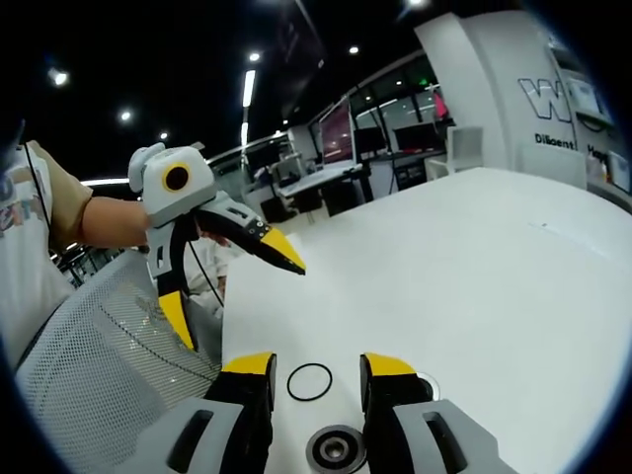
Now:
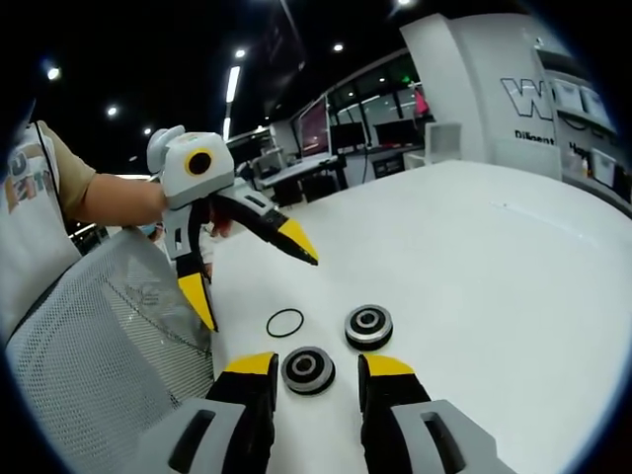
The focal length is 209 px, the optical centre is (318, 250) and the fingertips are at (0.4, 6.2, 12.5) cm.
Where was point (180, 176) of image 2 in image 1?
[159, 193]
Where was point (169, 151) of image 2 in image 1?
[147, 169]
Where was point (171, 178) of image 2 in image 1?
[150, 195]
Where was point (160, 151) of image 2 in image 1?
[140, 169]
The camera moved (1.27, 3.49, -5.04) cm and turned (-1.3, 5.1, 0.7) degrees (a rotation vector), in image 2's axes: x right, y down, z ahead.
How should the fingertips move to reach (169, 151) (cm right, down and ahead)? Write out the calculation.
In image 1: (147, 169)
Lens distortion: significant, but it mostly cancels in the depth
Corrected for the turn = (147, 169) rotated by (1.3, -5.1, -0.7) degrees = (110, 159)
Parallax in x = 110 - 169 = -59 px
Pixels from centre = 110 - 318 = -208 px
Depth = (focal length * move right - pixels from centre * move ahead) / parallax = (209 * 1.27 - (-208) * (-5.04)) / (-59) = (265.43 - 1048.32) / (-59) = -782.89 / (-59) = 13.3 cm
Right of the camera ≈ -13.1 cm
Down from the camera ≈ -8.7 cm
Offset = (right, down, depth) - fingertips = (-13.1, -8.7, 13.3) - (0.4, 6.2, 12.5) = (-13.5, -14.9, 0.8) cm
Between the fingers? no
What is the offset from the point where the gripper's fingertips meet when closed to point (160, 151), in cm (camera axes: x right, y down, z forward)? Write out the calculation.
In image 1: (140, 169)
Lens distortion: significant, but it mostly cancels in the depth
Corrected for the turn = (140, 169) rotated by (1.3, -5.1, -0.7) degrees = (102, 159)
Parallax in x = 102 - 160 = -58 px
Pixels from centre = 102 - 318 = -216 px
Depth = (focal length * move right - pixels from centre * move ahead) / parallax = (209 * 1.27 - (-216) * (-5.04)) / (-58) = (265.43 - 1088.64) / (-58) = -823.21 / (-58) = 14.2 cm
Right of the camera ≈ -15.3 cm
Down from the camera ≈ -9.6 cm
Offset = (right, down, depth) - fingertips = (-15.3, -9.6, 14.2) - (0.4, 6.2, 12.5) = (-15.7, -15.8, 1.7) cm
Between the fingers? no
